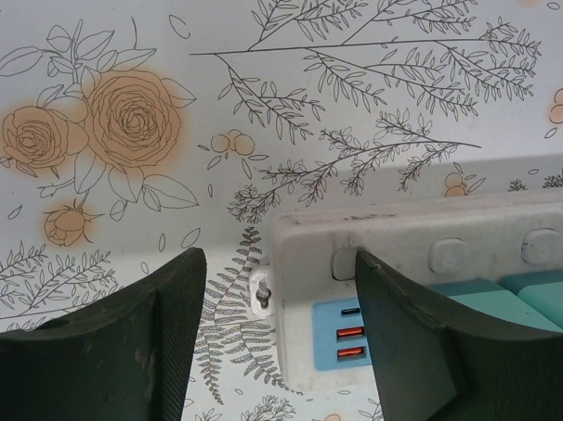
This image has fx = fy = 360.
Estimate depth: point column 417, row 419.
[a] 0.049 m
[b] 0.082 m
=> [b]
Which would the camera see as farther away: point column 178, row 86 or point column 104, row 350?
[a] point column 104, row 350
[b] point column 178, row 86
=> [b]
Kindly provide the distance between point column 55, row 165 and point column 510, row 232.
[a] 0.197 m
[b] 0.092 m
=> [a]
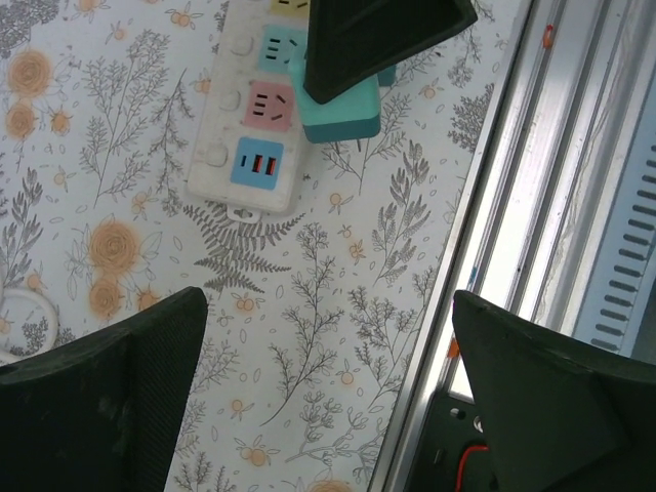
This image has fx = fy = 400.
Estimate depth: point column 203, row 365.
[a] 0.616 m
[b] 0.317 m
=> [b]
Which would the camera see as farther away: point column 156, row 79 or point column 632, row 146?
[a] point column 156, row 79
[b] point column 632, row 146
=> [a]
Kindly provide the distance between point column 241, row 384 and point column 632, row 146.
[a] 0.193 m
[b] 0.338 m
[c] 0.594 m
=> [b]
